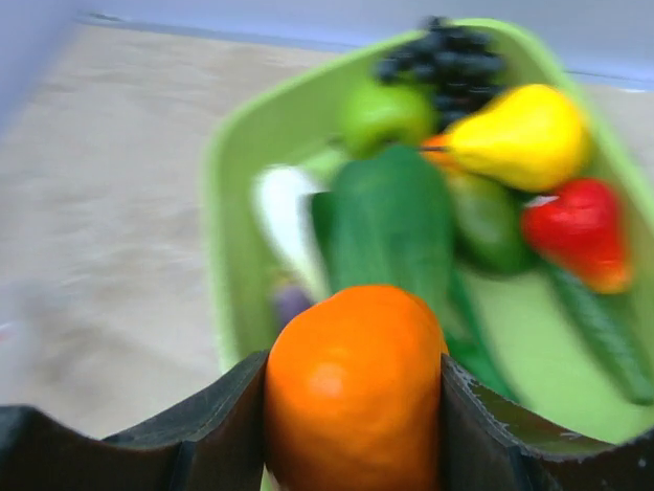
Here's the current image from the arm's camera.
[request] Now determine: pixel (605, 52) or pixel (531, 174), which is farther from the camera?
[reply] That's pixel (605, 52).
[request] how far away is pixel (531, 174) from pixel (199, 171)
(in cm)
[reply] I'd say 32.8 centimeters.
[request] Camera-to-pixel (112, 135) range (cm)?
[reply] It's 54.0 centimeters away.
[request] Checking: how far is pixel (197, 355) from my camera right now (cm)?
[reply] It's about 39.4 centimeters away.
